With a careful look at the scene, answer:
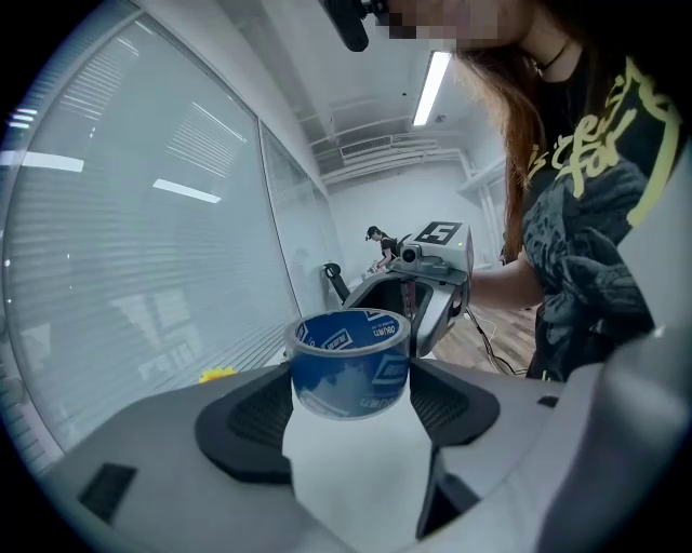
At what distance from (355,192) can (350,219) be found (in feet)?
1.879

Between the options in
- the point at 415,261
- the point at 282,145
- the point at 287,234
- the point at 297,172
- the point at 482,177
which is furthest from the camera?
the point at 482,177

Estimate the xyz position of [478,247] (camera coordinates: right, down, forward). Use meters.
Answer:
(2.741, -0.650, 2.878)

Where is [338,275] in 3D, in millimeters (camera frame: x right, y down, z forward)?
(-106, -28, 1792)

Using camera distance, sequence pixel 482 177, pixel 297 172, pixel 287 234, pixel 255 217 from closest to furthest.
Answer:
pixel 255 217
pixel 287 234
pixel 297 172
pixel 482 177

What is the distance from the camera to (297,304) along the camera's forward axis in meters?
0.988

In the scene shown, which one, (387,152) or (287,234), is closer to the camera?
(287,234)

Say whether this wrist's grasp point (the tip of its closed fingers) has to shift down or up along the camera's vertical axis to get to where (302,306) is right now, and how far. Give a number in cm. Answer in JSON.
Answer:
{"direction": "down", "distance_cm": 13.2}

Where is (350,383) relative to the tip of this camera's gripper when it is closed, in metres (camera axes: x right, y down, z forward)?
(-0.007, 0.002, -0.034)

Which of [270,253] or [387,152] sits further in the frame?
[387,152]

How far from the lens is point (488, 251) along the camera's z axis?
2852 mm

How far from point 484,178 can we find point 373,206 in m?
2.118

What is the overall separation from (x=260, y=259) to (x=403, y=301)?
737mm

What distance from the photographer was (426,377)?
7.0 cm

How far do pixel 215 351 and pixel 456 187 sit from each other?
4.182m

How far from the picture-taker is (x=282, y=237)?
3.299 feet

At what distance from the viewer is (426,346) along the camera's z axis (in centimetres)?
12.2

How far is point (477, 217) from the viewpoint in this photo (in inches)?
110.53

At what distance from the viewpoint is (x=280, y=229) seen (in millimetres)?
998

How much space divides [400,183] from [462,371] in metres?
3.614

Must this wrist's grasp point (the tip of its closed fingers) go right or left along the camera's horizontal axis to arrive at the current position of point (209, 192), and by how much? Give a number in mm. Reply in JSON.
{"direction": "left", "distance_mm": 546}

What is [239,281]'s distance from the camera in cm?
58.1

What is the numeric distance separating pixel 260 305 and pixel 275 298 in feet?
0.416

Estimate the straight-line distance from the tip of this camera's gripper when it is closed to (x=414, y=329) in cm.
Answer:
5.4

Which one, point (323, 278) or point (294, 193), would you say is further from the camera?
point (323, 278)

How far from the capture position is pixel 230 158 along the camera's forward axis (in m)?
0.594

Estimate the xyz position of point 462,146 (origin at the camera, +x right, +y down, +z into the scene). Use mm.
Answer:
(2347, -2741, 2392)
